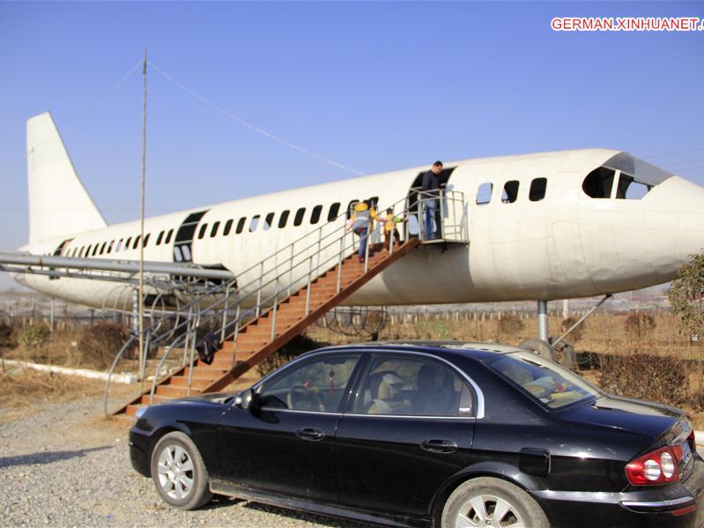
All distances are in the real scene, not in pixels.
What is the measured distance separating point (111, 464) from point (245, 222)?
11.5 meters

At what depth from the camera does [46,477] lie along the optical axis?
313 inches

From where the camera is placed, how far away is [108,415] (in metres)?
11.4

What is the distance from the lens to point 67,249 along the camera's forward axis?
100 feet

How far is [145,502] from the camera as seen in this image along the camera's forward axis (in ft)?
22.7

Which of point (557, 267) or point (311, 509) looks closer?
point (311, 509)

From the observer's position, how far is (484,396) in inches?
203

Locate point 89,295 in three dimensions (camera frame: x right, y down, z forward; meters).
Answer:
(-10.47, 1.27, 27.87)

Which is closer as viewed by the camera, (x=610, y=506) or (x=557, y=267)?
(x=610, y=506)

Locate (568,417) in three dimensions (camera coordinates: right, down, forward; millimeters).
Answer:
(1519, 1075, 4891)

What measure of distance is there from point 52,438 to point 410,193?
27.7ft

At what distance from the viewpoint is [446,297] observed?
1463 centimetres

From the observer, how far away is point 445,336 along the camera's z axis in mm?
29521

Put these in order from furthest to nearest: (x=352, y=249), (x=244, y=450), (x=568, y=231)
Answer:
(x=352, y=249)
(x=568, y=231)
(x=244, y=450)

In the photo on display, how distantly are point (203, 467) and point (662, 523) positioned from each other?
13.2 feet

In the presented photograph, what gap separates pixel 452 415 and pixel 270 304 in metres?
12.9

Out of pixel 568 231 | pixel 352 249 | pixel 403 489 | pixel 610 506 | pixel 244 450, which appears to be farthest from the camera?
pixel 352 249

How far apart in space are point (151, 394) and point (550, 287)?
23.8 ft

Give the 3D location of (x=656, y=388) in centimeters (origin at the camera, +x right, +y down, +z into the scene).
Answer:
(482, 196, 1103)

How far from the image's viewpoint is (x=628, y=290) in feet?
40.5

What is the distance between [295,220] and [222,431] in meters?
11.3

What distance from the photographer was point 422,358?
18.6 feet

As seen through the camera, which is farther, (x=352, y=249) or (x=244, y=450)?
(x=352, y=249)
